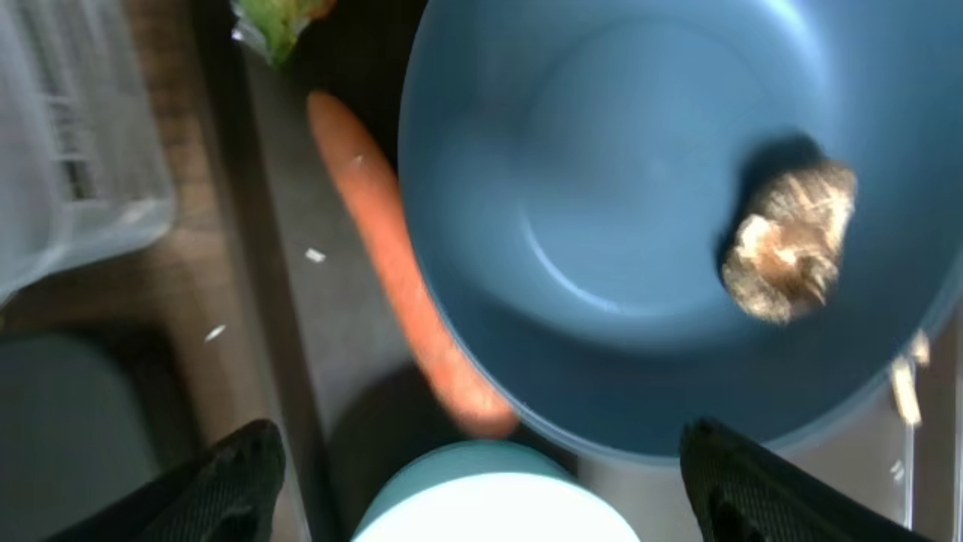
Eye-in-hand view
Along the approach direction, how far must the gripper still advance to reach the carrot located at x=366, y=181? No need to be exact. around 0.09 m
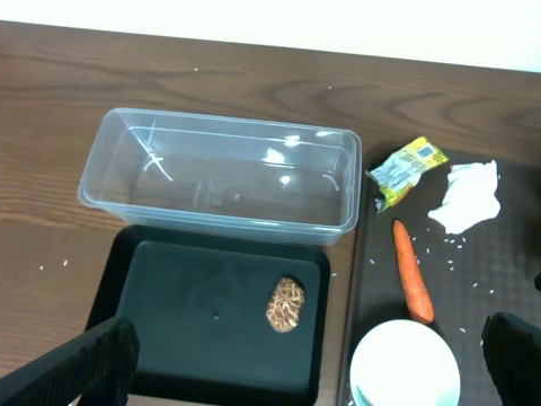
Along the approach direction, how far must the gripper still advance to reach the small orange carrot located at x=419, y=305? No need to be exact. around 0.27 m
